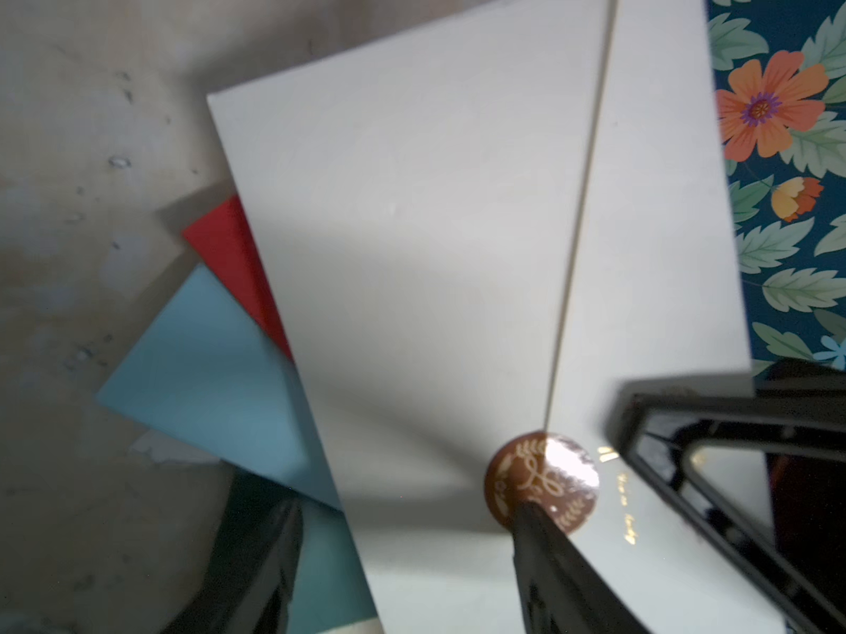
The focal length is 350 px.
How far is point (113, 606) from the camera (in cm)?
7.8
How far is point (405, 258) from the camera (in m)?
0.083
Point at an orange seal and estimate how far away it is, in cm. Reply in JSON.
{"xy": [540, 469], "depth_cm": 9.5}
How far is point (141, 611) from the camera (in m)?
0.081
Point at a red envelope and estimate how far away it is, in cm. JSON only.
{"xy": [219, 236], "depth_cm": 8.5}
